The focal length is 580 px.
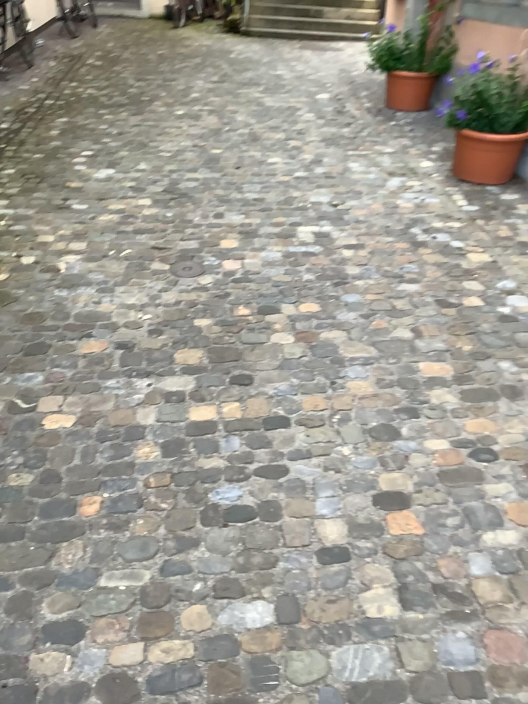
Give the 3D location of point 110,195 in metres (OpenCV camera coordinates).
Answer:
(-1.01, -0.99, 3.80)

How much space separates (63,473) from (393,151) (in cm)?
384

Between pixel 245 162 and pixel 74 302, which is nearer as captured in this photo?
pixel 74 302

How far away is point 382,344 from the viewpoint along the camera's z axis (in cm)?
252

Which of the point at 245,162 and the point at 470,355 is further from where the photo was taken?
the point at 245,162

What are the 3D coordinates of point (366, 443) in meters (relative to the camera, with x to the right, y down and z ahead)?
(0.36, 0.35, 2.03)

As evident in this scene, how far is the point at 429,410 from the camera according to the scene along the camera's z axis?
2176 mm

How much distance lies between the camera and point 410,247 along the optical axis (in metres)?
3.28

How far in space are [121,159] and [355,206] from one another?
6.09ft

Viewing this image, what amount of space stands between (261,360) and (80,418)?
0.76m

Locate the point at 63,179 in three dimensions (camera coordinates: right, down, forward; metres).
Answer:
(-1.40, -1.16, 4.05)

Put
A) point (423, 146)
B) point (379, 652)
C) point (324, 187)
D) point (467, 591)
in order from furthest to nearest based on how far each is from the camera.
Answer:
point (423, 146) > point (324, 187) > point (467, 591) > point (379, 652)

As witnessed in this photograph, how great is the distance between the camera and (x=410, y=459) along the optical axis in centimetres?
197

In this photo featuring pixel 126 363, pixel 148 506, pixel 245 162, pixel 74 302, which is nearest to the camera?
pixel 148 506

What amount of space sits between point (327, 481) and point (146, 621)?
27.7 inches

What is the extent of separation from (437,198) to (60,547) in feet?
10.7

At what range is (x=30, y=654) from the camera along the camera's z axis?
4.69 feet

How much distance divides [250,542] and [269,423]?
1.64 ft

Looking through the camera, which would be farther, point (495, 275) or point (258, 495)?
point (495, 275)

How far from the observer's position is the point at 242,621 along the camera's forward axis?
150 centimetres

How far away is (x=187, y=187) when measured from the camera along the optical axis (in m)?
3.94

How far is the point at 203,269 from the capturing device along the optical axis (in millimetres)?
3018

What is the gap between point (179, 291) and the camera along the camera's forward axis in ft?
9.30
